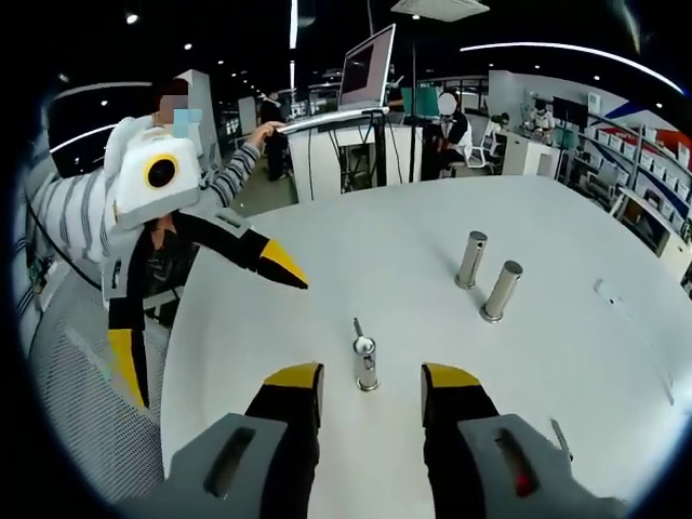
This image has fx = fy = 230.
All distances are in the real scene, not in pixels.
Between the spot at (404, 439) and the spot at (515, 104), what's the distance?
6126 mm
What depth would a depth sensor at the camera report for the spot at (539, 334)?
179 mm
How far back from the lens is the spot at (515, 104)?
3372 mm
Need depth of the spot at (404, 439) from the camera.
127 mm
Camera-to-spot at (355, 112) range?
435 mm
Tell me the distance from the viewpoint to the spot at (321, 158).
1738 mm
